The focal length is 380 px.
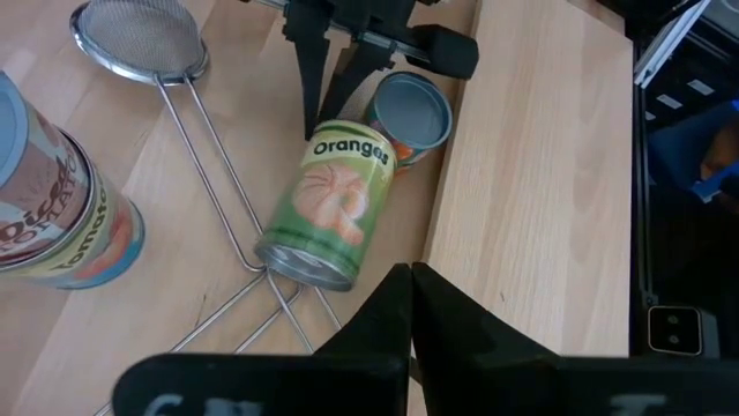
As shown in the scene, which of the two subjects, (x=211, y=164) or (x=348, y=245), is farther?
(x=211, y=164)

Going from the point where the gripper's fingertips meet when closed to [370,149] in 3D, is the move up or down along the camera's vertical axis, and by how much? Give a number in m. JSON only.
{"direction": "up", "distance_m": 0.060}

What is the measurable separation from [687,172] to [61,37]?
1204 mm

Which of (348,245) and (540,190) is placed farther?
(540,190)

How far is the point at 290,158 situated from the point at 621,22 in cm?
52.0

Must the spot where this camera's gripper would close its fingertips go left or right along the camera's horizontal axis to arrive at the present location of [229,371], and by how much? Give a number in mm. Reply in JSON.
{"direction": "left", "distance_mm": 24}

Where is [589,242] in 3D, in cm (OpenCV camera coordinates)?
(19.0, 2.7, 32.6)

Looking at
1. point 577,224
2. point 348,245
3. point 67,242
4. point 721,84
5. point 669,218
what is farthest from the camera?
point 669,218

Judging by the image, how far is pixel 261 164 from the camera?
0.942 feet

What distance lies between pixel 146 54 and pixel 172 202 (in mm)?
101

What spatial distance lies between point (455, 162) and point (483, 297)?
0.106m

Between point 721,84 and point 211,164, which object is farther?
point 721,84

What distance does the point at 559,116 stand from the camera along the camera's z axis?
1.157 feet

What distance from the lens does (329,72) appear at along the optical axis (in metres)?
0.331

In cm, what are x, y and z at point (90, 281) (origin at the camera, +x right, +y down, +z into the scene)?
(-16.2, 4.0, 21.2)

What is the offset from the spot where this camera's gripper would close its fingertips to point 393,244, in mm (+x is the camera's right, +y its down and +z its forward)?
(7, 8, 199)

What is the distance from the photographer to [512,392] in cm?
4.4

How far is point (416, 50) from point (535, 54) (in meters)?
0.173

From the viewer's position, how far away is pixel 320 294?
0.275m

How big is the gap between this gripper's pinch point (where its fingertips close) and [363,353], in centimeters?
5.3

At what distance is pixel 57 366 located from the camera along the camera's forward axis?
214 millimetres

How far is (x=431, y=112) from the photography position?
0.291 meters

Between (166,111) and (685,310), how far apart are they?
48.0cm

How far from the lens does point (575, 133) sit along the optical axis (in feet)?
1.165

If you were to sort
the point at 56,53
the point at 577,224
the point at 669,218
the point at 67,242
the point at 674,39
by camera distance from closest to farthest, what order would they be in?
the point at 67,242 < the point at 56,53 < the point at 577,224 < the point at 674,39 < the point at 669,218

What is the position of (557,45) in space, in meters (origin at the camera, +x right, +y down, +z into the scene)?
(0.188, -0.170, 0.379)

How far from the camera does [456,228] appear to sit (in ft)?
0.927
